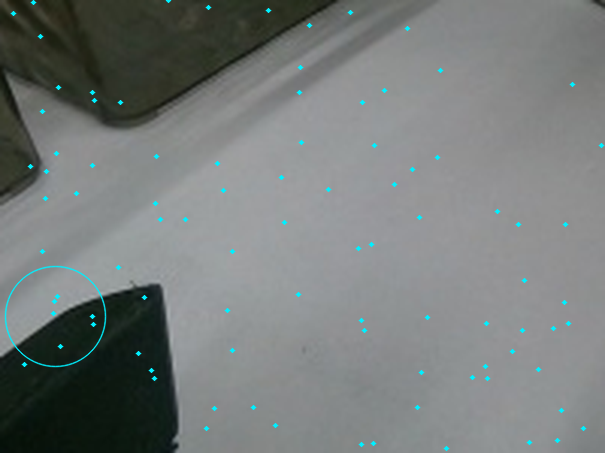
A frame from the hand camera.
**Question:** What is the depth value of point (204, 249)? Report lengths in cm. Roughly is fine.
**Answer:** 19 cm.

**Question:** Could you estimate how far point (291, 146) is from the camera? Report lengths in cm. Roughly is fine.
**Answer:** 22 cm.

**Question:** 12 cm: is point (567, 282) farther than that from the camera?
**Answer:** Yes.

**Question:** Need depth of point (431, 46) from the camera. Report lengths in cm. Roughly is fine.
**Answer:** 26 cm.

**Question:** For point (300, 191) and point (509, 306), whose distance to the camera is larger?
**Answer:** Point (300, 191).

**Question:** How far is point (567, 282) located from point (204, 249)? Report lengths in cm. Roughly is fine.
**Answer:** 10 cm.

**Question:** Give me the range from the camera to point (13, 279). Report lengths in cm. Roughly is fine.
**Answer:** 18 cm.

